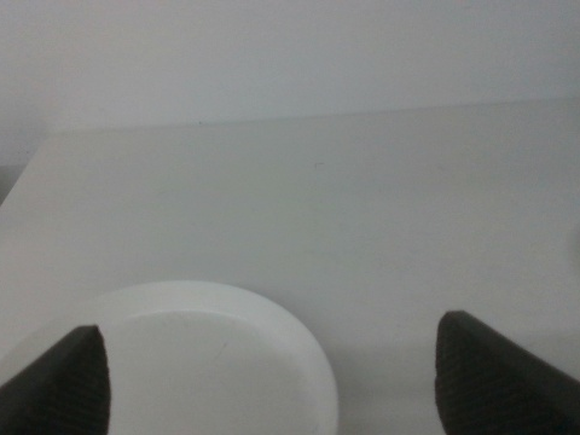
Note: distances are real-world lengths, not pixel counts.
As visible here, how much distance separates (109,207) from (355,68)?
300 mm

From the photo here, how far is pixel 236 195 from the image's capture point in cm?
47.5

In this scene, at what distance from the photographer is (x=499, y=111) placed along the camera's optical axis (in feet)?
2.01

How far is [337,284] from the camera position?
1.199ft

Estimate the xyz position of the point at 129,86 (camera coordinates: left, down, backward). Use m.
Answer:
(0.172, -0.141, -0.581)

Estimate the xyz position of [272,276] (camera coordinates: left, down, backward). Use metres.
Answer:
(0.012, 0.040, -0.376)

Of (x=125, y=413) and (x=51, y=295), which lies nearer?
(x=125, y=413)

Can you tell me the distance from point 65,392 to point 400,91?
0.57 metres

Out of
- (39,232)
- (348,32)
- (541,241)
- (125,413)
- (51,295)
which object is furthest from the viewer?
(348,32)

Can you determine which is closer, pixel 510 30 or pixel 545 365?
pixel 545 365

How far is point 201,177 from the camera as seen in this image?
50.8 centimetres

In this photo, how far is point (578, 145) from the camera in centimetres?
53.3

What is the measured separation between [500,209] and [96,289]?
0.31m

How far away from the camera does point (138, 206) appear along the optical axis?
467mm

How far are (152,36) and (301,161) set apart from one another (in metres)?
0.20

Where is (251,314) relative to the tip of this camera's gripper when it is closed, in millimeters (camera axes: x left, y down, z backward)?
(21, 30, -211)

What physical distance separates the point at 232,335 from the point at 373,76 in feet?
1.23

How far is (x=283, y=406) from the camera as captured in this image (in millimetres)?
280

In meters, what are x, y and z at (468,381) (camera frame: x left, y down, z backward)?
(-0.033, 0.031, -0.104)

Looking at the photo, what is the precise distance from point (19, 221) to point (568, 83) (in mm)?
580

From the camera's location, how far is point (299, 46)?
57.4 cm

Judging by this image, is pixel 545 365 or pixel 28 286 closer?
pixel 545 365

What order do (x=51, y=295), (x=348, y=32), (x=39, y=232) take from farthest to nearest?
(x=348, y=32) > (x=39, y=232) > (x=51, y=295)

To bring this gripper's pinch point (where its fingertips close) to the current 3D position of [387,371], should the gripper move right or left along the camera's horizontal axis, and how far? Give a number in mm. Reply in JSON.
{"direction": "right", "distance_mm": 54}

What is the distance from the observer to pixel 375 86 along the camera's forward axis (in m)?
0.60

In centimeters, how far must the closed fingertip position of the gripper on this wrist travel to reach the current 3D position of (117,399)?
20.2

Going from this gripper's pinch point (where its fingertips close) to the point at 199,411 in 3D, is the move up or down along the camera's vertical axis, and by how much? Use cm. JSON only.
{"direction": "down", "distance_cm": 7.0}
